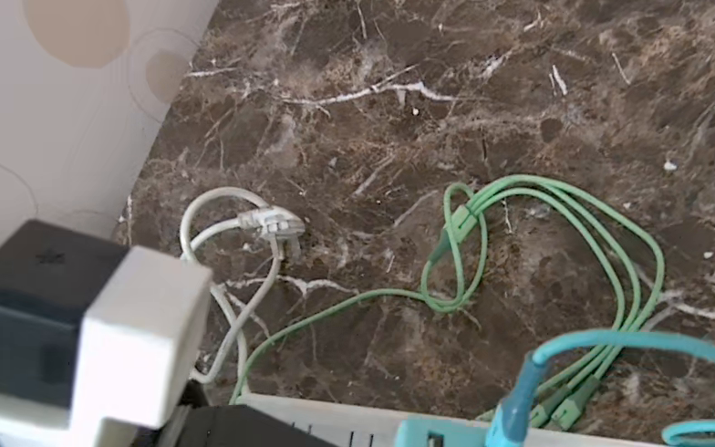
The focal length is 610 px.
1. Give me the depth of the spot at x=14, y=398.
15.4 centimeters
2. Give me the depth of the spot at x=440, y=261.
41.2 centimeters
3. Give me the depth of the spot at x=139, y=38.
77.4 centimeters
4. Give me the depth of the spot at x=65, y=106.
72.6 centimeters
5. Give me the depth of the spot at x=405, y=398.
38.8 centimeters
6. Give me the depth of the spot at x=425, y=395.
37.9 centimeters
